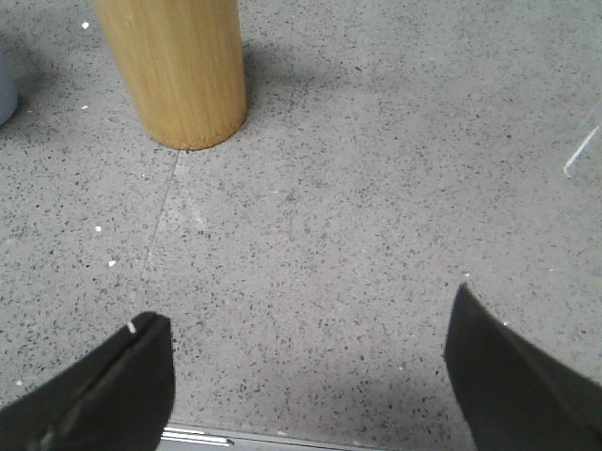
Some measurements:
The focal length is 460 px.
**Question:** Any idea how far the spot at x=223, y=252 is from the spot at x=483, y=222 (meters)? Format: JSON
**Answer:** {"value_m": 0.171}

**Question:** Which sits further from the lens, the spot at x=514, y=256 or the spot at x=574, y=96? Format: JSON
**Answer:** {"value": "spot at x=574, y=96"}

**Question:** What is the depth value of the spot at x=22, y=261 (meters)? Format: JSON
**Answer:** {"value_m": 0.290}

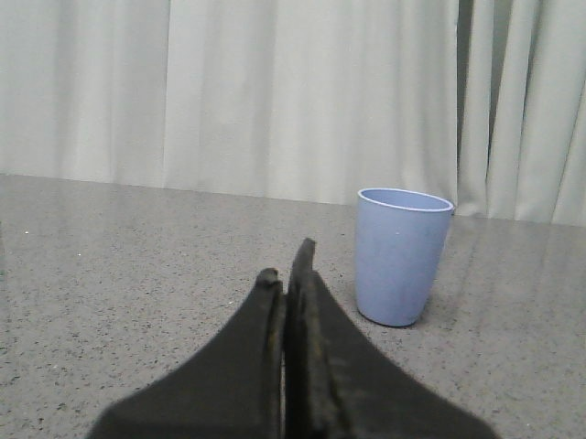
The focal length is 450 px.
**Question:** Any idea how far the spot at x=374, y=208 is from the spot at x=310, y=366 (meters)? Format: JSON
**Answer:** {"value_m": 0.285}

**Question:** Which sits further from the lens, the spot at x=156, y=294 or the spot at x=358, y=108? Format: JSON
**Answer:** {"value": "spot at x=358, y=108"}

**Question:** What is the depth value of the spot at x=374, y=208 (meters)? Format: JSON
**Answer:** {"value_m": 0.356}

